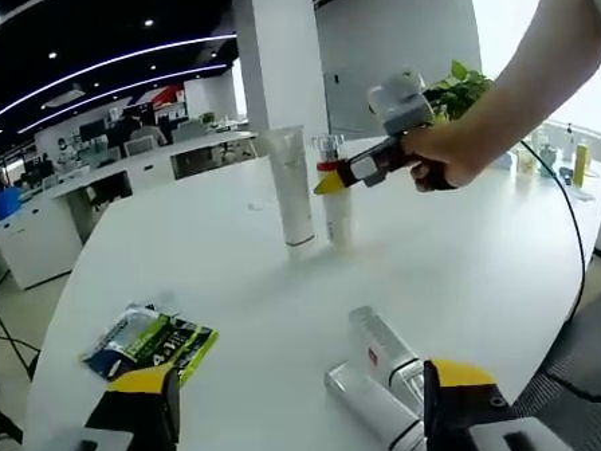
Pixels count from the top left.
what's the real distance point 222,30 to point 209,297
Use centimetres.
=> Roughly 513.7cm.
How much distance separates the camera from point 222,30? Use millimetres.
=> The depth is 3918mm.
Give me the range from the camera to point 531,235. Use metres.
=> Point 531,235 sits about 0.375m away.
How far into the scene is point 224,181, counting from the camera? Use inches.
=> Point 224,181 sits about 35.4in away.
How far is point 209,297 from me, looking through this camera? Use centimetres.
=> Close to 34.9cm.
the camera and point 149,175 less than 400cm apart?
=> yes
